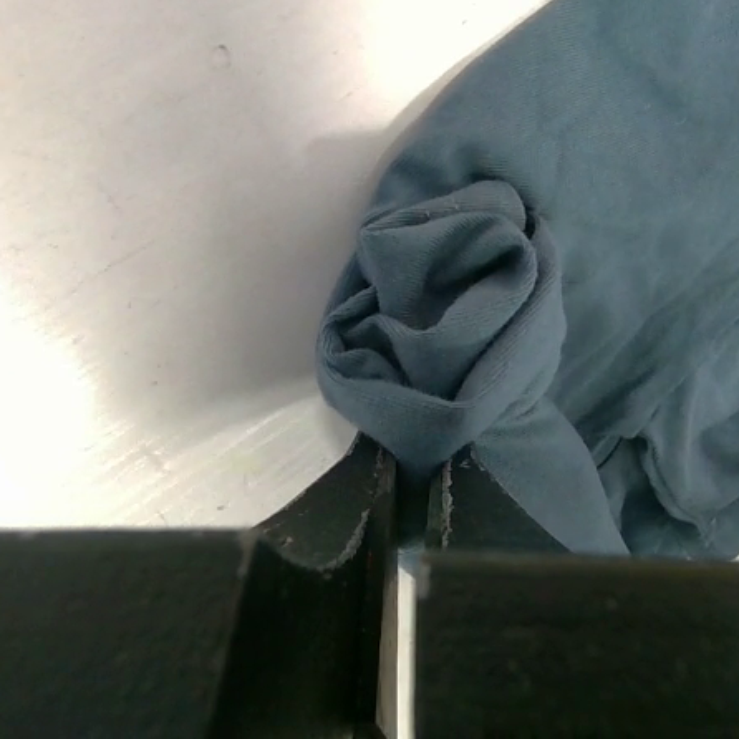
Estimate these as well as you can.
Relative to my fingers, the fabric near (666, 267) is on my right.
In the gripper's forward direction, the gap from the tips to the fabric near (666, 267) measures 5 centimeters.
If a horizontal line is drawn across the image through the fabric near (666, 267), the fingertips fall below it.
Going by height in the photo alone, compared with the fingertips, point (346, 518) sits lower.
